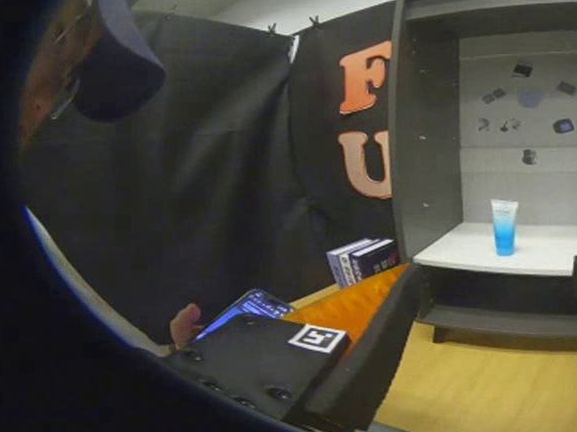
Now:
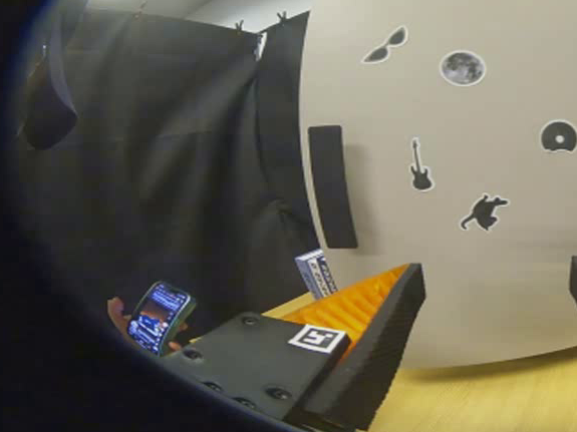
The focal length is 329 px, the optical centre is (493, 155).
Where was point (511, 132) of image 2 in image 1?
moved
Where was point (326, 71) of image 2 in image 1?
moved
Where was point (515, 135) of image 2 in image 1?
moved
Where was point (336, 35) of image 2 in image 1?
moved
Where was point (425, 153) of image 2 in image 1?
moved
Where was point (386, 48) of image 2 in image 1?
moved
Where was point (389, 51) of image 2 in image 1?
moved
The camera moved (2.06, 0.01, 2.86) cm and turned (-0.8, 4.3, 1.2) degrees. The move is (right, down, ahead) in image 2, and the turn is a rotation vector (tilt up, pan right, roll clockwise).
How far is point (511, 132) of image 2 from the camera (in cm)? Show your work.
Match in image 1: it moved, so can't triangulate
Depth ≈ 33.2 cm
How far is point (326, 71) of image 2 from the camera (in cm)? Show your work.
Match in image 1: it moved, so can't triangulate
Depth ≈ 29.3 cm
